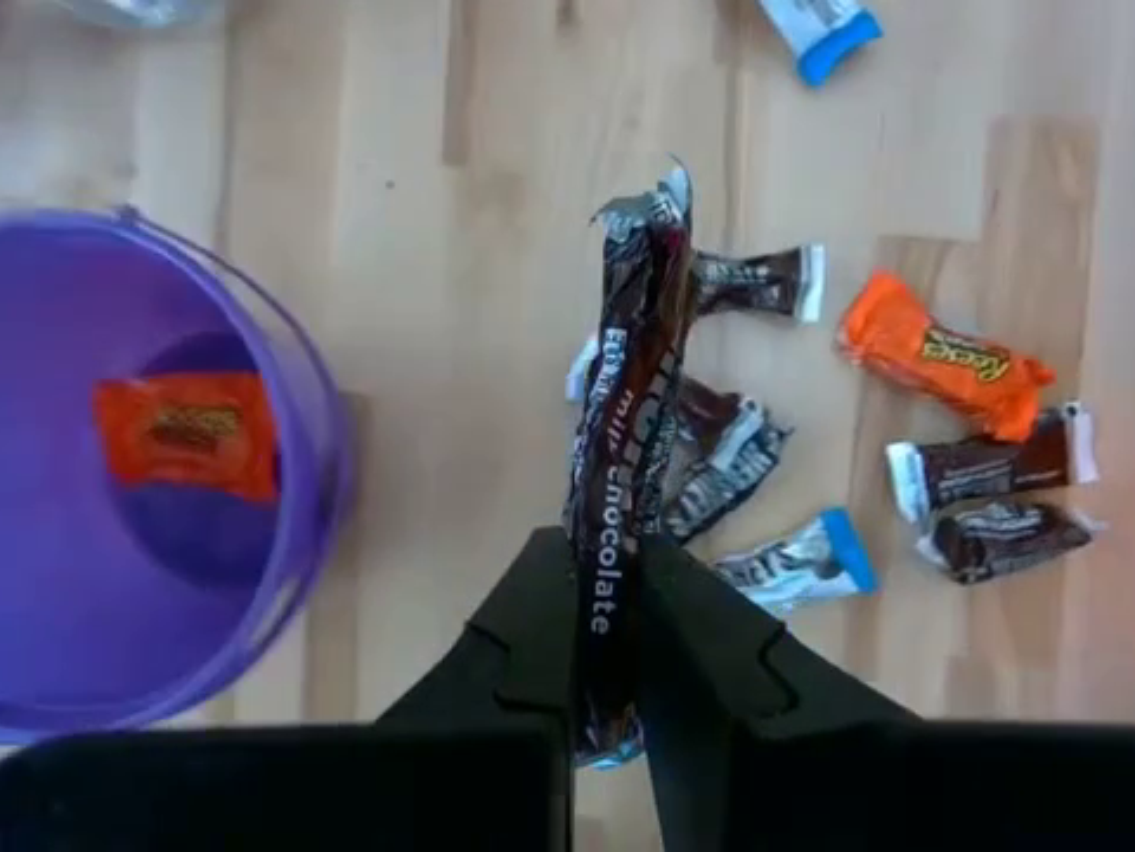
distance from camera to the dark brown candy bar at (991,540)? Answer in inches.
11.4 inches
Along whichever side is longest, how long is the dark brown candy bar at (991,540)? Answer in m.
0.062 meters
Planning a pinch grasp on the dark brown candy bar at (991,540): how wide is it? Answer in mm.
26 millimeters
